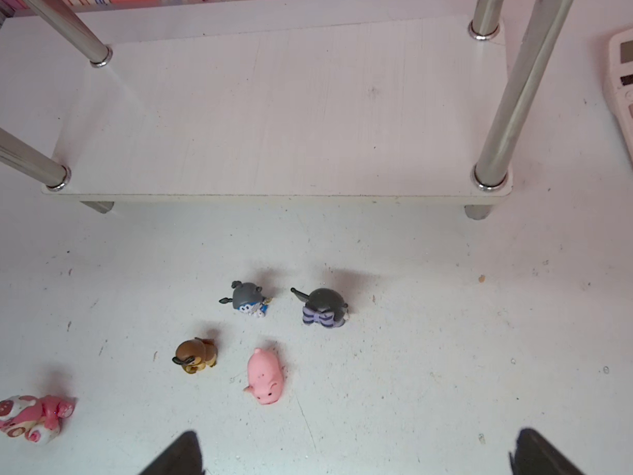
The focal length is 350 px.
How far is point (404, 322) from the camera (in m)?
0.355
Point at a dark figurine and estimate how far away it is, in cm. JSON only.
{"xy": [326, 309], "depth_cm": 31.8}
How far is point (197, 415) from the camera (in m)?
0.359
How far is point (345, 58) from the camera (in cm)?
38.5
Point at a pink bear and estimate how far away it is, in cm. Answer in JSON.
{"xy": [29, 416], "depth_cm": 34.1}
